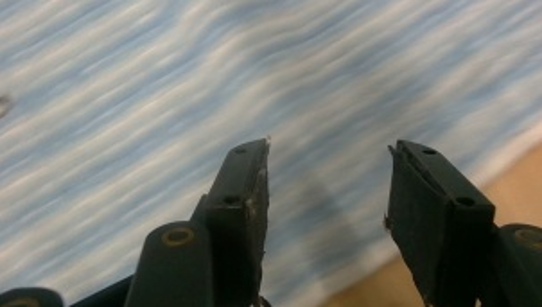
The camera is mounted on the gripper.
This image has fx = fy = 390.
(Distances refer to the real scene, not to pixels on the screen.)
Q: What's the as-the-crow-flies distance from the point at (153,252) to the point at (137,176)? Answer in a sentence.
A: The distance of the point at (153,252) from the point at (137,176) is about 88 mm.
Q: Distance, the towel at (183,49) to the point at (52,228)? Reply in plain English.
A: Straight-line distance, the towel at (183,49) to the point at (52,228): 83 mm.
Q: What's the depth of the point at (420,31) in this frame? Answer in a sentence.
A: Seen from the camera, the point at (420,31) lies at a depth of 159 mm.
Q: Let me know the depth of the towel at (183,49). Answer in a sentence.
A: The z-distance from the camera to the towel at (183,49) is 156 mm.
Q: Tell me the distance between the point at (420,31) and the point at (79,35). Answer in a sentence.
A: The segment joining the point at (420,31) and the point at (79,35) has a length of 137 mm.
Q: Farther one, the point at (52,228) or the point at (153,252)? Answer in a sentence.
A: Of the point at (52,228) and the point at (153,252), the more remote from the camera is the point at (52,228).
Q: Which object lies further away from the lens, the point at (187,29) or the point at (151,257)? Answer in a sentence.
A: Of the point at (187,29) and the point at (151,257), the more distant from the viewpoint is the point at (187,29).
